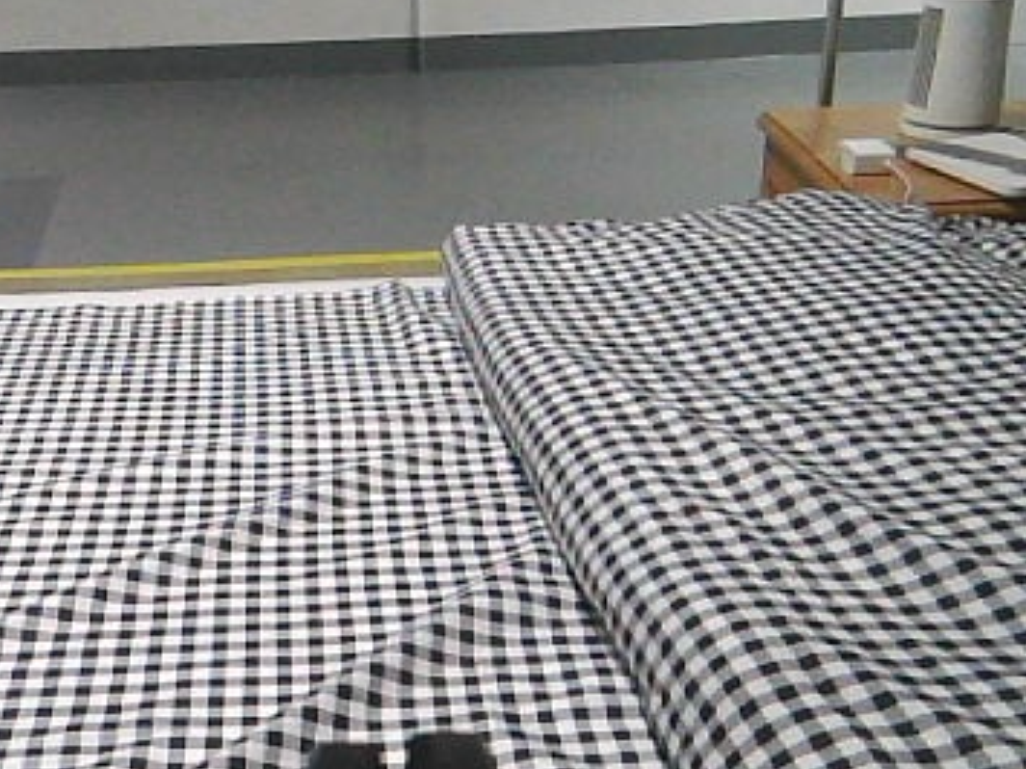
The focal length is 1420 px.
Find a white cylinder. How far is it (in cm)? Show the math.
Location: (958, 85)
Endpoints: (918, 53), (1004, 63)
Size in pixels = sqrt((1004 - 918)^2 + (63 - 53)^2) = 87 px
Actual size: about 11.0 cm
Depth = focal length * actual size / size in pixels = 1420 * 11.0 / 87 = 179.5 cm
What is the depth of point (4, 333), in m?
1.43
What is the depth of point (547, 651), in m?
0.91
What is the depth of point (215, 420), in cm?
123.3
